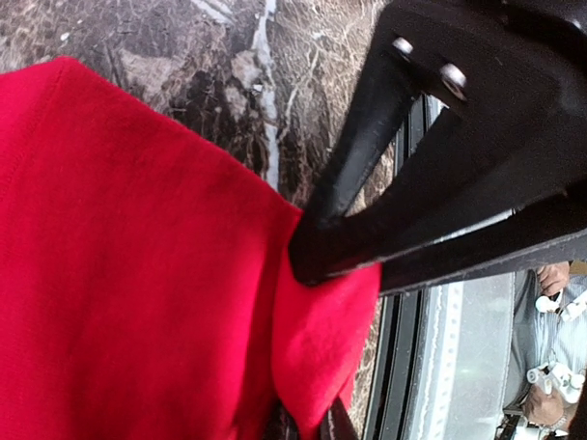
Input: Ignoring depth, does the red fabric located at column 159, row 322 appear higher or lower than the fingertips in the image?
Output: higher
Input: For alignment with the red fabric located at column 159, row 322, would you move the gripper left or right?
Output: left
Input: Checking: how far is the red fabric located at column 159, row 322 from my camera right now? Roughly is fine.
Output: about 7 centimetres
